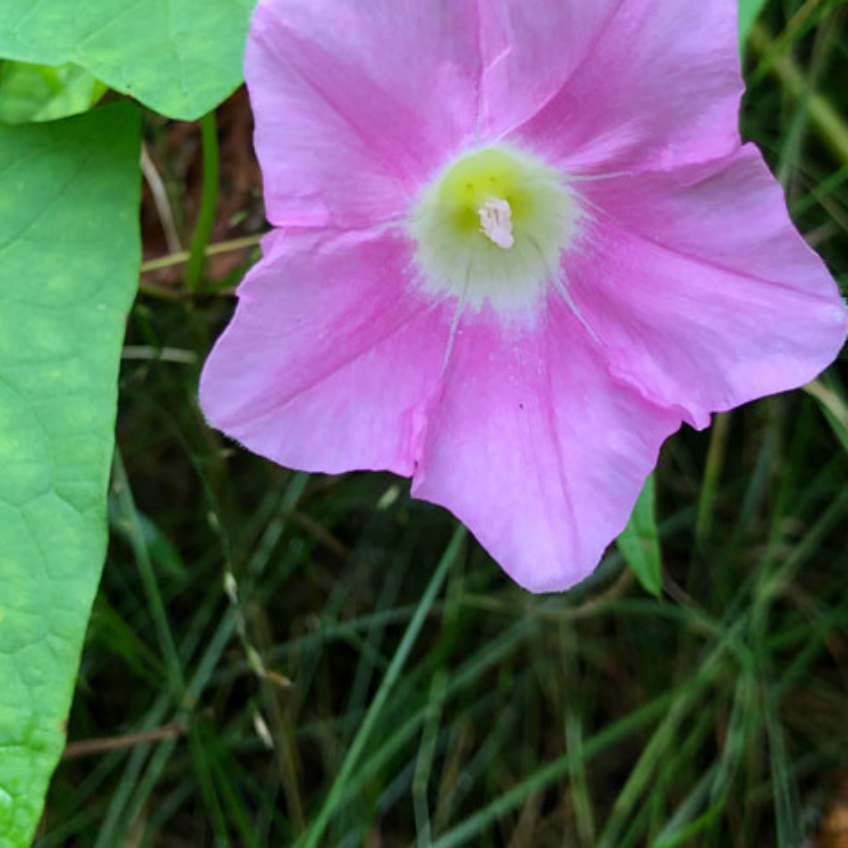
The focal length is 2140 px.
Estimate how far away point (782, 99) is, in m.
0.262
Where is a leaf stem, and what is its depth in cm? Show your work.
Position in the image: (203, 199)
Edge pixels: (194, 293), (216, 108)
Size in the image = sqrt((216 - 194)^2 + (293 - 108)^2) = 186 px
Real size: about 1.7 cm
Distance = focal length * real size / size in the image = 2140 * 1.7 / 186 = 19.6 cm
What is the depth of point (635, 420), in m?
0.184
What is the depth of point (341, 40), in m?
0.167
